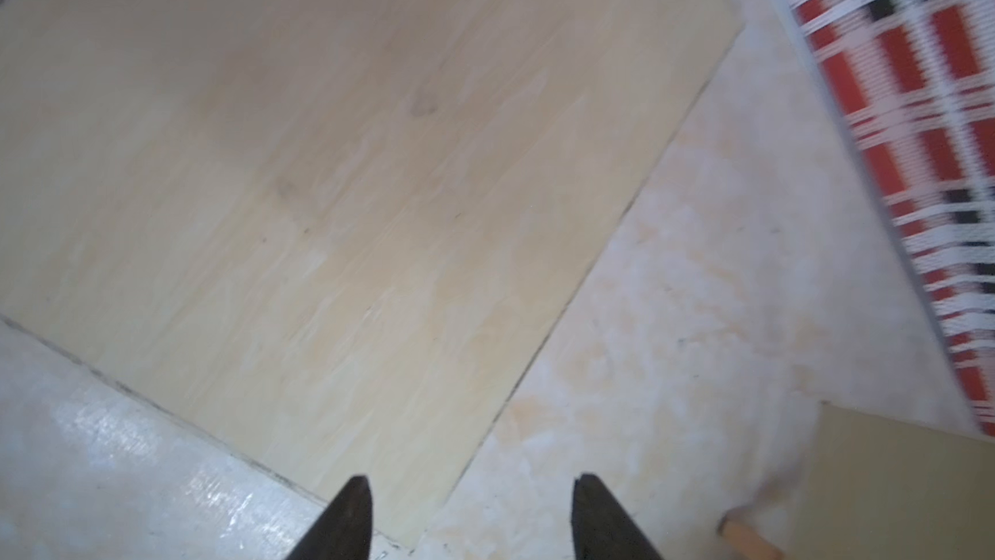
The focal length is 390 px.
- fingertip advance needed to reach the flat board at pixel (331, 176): 0.151 m.
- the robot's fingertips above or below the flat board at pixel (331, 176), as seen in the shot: Below.
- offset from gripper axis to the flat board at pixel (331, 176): 0.076 m left, then 0.039 m up.
